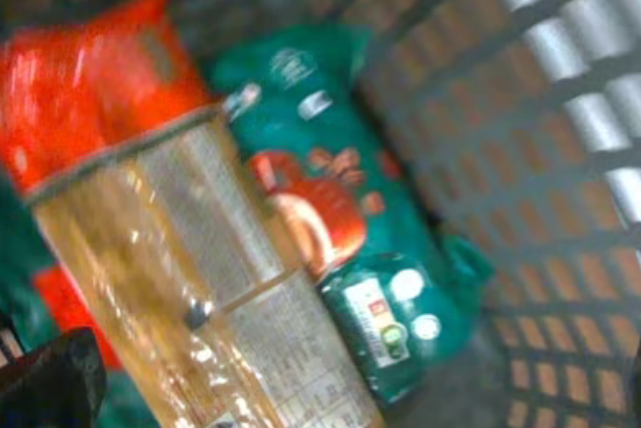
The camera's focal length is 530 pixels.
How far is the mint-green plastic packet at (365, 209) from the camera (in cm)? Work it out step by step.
Physical size ≈ 19.0 cm
Edges: (273, 35), (445, 358)
Size in pixels = √((445 - 273)² + (358 - 35)²) = 366 px
Depth = focal length · physical size / size in pixels = 530 · 19.0 / 366 = 27.5 cm
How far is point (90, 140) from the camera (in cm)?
21.6
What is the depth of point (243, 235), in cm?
23.5
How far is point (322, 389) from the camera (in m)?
0.242
